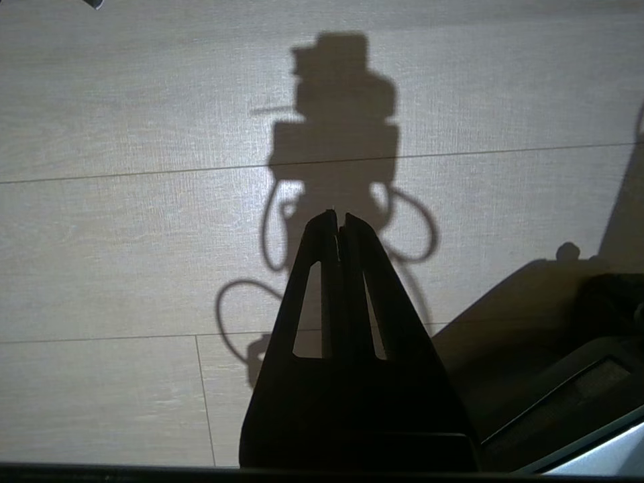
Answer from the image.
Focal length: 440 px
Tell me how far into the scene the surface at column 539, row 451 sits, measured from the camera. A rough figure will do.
It's roughly 305 millimeters from the lens.
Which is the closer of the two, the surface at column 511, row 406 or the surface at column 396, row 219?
The surface at column 511, row 406 is nearer the lens.
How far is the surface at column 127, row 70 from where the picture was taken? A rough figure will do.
Its depth is about 445 millimeters.
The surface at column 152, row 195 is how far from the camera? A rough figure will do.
Looks like 479 millimeters.
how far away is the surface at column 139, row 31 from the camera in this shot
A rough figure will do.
Looks like 435 millimeters.
